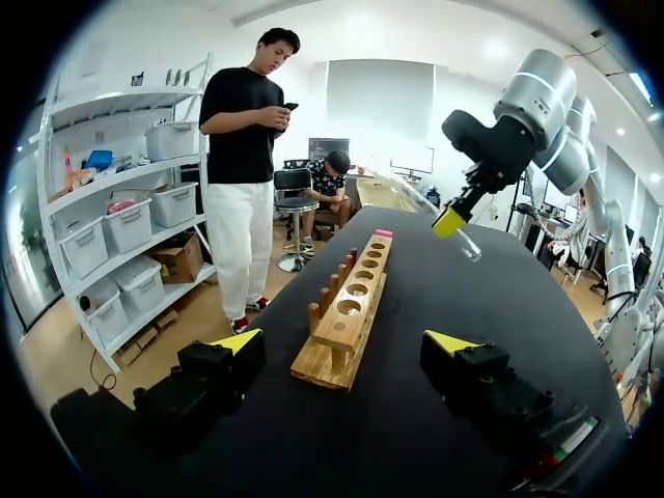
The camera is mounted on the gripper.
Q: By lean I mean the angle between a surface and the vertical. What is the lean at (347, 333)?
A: 87 deg
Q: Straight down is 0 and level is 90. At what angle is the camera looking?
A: 65 deg
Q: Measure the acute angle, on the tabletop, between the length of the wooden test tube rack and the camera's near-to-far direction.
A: 21 deg
